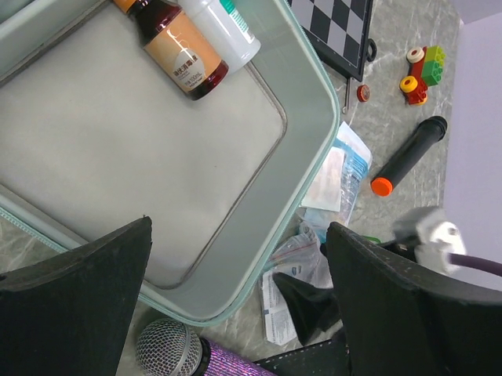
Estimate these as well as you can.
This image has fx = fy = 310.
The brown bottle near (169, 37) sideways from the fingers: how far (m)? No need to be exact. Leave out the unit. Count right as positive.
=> -0.06
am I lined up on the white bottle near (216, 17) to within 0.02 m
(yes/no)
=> no
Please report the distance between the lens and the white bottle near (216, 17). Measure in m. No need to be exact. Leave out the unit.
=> 0.26
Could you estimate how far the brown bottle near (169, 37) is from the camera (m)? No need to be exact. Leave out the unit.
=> 0.24
